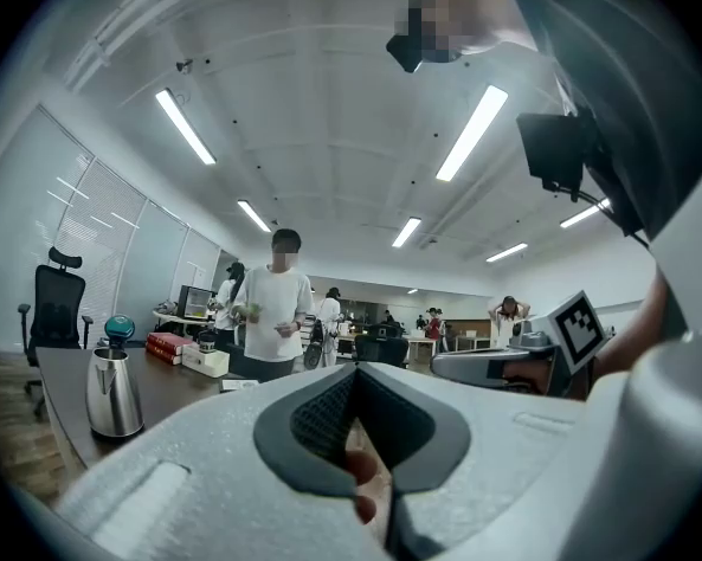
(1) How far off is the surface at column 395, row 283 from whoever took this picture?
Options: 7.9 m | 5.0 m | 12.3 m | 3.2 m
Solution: 5.0 m
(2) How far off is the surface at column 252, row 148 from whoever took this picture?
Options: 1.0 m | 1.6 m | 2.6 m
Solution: 2.6 m
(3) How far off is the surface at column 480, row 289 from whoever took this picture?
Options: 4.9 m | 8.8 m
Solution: 4.9 m
